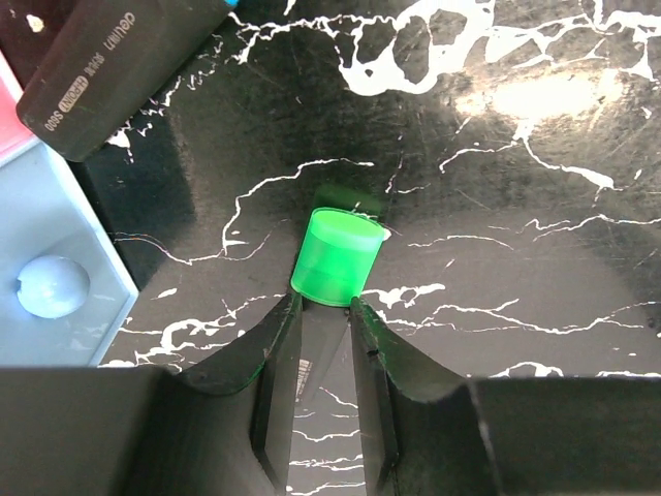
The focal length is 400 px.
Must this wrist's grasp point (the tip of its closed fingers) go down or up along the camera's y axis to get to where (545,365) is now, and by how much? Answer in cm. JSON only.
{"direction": "down", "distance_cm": 3.4}

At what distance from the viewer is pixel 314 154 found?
0.135 m

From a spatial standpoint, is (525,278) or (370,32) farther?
(525,278)

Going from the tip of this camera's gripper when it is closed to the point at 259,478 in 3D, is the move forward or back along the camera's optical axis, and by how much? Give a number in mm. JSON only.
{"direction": "back", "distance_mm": 78}

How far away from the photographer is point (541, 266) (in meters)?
0.156

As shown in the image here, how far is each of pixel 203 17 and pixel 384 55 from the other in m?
0.050

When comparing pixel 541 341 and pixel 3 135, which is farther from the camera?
pixel 541 341

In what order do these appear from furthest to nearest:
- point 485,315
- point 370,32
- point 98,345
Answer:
point 485,315 → point 98,345 → point 370,32

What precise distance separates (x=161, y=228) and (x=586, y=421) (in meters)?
0.151

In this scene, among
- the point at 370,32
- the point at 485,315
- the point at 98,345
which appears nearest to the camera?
the point at 370,32

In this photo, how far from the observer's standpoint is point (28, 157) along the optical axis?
12.4cm

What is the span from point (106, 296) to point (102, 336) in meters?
0.015

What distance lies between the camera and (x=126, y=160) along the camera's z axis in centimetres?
13.9

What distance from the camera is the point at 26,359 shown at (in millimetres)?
118

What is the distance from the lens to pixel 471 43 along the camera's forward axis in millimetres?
114

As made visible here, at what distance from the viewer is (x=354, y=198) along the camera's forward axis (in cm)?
14.3

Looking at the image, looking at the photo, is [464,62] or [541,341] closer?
[464,62]

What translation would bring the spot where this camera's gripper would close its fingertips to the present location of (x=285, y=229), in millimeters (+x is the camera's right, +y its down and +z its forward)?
(-16, -27, 3)

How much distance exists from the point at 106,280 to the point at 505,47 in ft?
0.523

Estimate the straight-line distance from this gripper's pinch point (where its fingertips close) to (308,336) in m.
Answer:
0.021

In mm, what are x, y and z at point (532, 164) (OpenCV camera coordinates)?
(67, -29, 133)

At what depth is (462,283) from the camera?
0.532 feet

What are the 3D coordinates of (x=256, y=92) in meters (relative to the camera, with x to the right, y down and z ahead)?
(-0.023, -0.049, 0.124)

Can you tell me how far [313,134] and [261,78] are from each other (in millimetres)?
23

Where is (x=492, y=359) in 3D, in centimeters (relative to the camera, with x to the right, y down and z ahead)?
(7.4, 5.0, 18.6)

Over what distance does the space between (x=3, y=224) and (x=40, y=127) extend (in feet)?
0.103

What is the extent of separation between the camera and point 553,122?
125 mm
